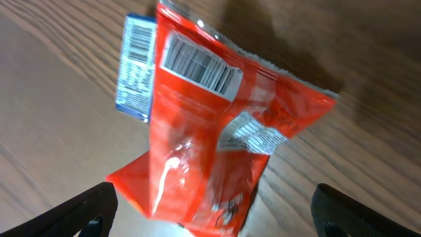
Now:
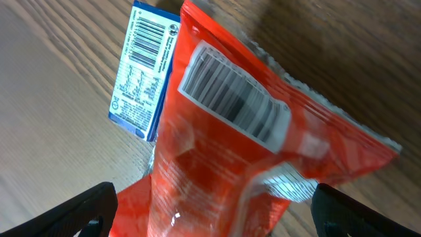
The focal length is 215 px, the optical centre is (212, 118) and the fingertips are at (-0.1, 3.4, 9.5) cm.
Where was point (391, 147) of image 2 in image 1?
[329, 95]
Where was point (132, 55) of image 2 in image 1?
[130, 55]
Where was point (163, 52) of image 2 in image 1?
[153, 49]
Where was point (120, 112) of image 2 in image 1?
[124, 102]
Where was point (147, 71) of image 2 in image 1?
[142, 66]
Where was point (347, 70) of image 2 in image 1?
[294, 44]
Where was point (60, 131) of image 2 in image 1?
[77, 130]
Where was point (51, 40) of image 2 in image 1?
[65, 55]
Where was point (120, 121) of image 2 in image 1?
[125, 109]
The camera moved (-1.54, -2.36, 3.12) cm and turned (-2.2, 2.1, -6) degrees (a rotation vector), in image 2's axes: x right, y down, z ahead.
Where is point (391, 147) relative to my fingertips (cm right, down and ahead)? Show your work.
In image 1: (329, 95)
Lens distortion: small
Without the rotation = (329, 95) rotated by (2.2, -2.1, 6) degrees = (322, 99)
Disparity in x = 322 - 391 = -69 px
Pixels from centre = 322 - 212 = 110 px
Depth = (focal length · move right - pixels from centre · move ahead) / disparity = (215 · (-1.54) - 110 · 3.12) / (-69) = (-331.1 - 343.2) / (-69) = -674.3 / (-69) = 9.8 cm
Right of the camera ≈ 8.3 cm
Down from the camera ≈ 1.3 cm
Offset = (right, down, depth) - fingertips = (8.3, 1.3, 9.8) - (-0.1, 3.4, 9.5) = (8.4, -2.1, 0.3) cm
Is that point where the fingertips would close? no
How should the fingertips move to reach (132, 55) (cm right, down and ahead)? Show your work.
In image 1: (130, 55)
Lens distortion: small
Without the rotation = (130, 55) rotated by (2.2, -2.1, 6) degrees = (127, 36)
Disparity in y = 36 - 55 = -19 px
Pixels from centre = 36 - 118 = -82 px
Depth = (focal length · move down - pixels from centre · move ahead) / disparity = (215 · (-2.36) - (-82) · 3.12) / (-19) = (-507.4 - (-255.84)) / (-19) = -251.56 / (-19) = 13.2 cm
Right of the camera = (x - centre x) · depth / focal length = (132 - 212) · 13.2 / 215 = -4.9 cm
Down from the camera = (y - centre y) · depth / focal length = (55 - 118) · 13.2 / 215 = -3.9 cm
Offset = (right, down, depth) - fingertips = (-4.9, -3.9, 13.2) - (-0.1, 3.4, 9.5) = (-4.8, -7.3, 3.7) cm
Is that point where the fingertips would close? no
